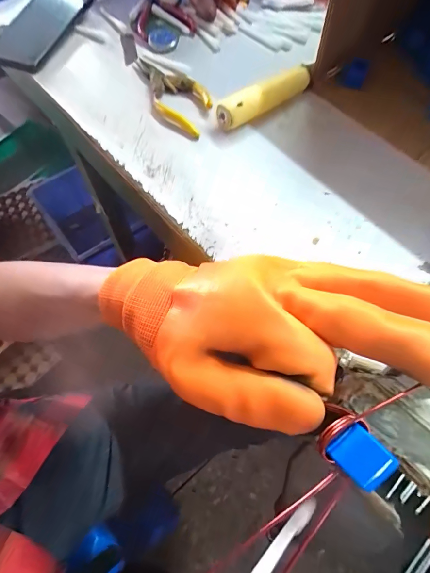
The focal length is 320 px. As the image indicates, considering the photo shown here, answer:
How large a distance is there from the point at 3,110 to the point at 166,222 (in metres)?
2.13

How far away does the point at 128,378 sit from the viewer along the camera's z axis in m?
0.48

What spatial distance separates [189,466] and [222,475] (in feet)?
1.47

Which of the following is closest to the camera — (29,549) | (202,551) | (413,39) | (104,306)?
(104,306)

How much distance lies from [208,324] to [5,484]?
33.8cm

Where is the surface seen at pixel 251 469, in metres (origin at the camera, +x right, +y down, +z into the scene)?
(0.096, 0.497, 0.820)

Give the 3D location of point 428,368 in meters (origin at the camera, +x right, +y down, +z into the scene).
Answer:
(0.088, 0.035, 0.132)

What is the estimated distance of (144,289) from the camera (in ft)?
0.68

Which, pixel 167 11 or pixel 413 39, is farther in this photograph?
pixel 167 11

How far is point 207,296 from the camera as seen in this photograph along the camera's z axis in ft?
0.55

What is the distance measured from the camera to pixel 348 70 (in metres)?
0.41

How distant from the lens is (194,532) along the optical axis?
0.78 m

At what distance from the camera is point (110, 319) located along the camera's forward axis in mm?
242

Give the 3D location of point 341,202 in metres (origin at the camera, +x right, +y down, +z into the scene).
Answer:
(0.124, -0.081, 0.327)

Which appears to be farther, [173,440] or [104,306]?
[173,440]

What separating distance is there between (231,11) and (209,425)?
2.038 ft

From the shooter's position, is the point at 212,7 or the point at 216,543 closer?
the point at 212,7

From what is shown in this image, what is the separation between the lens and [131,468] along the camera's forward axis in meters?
0.44

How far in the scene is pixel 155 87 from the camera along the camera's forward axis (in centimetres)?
41.2

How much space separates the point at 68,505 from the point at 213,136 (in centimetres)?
46.6

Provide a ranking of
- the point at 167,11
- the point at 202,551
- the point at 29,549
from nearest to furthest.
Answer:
the point at 29,549
the point at 167,11
the point at 202,551

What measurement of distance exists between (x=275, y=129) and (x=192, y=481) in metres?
0.82

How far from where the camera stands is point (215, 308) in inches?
6.41
